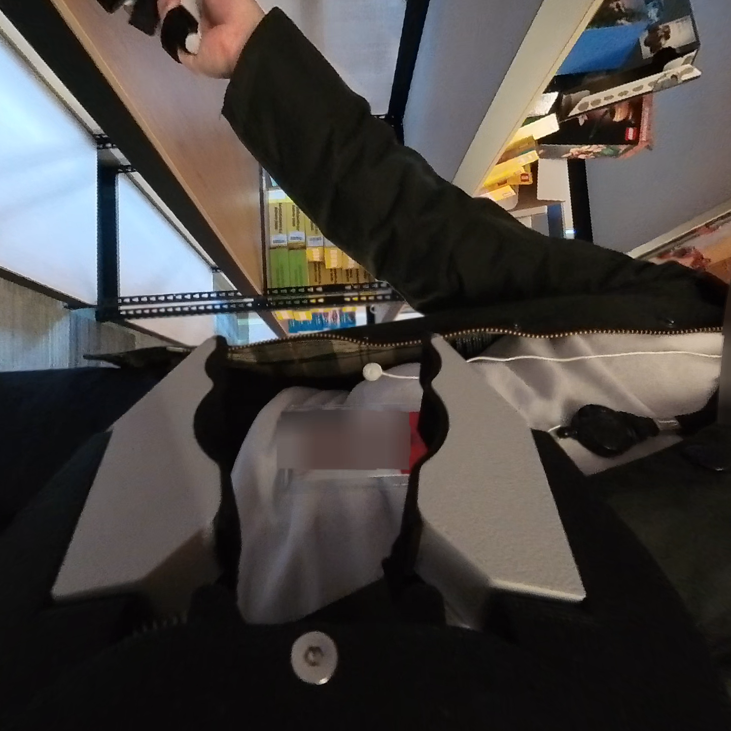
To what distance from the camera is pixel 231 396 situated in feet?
0.936

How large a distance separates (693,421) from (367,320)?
2.075 meters

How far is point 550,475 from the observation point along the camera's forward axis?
8.3 cm

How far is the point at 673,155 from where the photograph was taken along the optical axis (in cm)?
111.7

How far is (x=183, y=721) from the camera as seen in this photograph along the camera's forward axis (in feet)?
0.139

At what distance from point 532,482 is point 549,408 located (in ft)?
0.647

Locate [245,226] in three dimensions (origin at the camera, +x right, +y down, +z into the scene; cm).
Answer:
(-34.4, -38.8, 112.2)

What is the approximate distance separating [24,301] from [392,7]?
4.356 feet

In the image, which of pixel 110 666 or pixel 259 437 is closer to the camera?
pixel 110 666

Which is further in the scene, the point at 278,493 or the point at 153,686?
the point at 278,493

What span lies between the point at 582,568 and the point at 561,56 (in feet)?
1.977

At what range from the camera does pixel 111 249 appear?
1458mm

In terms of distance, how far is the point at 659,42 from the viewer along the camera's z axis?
0.729 meters

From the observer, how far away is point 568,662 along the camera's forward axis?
0.180 feet

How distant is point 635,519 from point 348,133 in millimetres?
341

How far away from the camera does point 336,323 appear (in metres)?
2.155

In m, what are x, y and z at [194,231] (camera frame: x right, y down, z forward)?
(-0.366, -0.283, 0.836)

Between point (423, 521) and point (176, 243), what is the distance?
2364mm

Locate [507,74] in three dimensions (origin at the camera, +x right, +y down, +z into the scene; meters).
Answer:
(0.169, -0.356, 0.527)

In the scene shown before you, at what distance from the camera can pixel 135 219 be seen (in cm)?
163.6
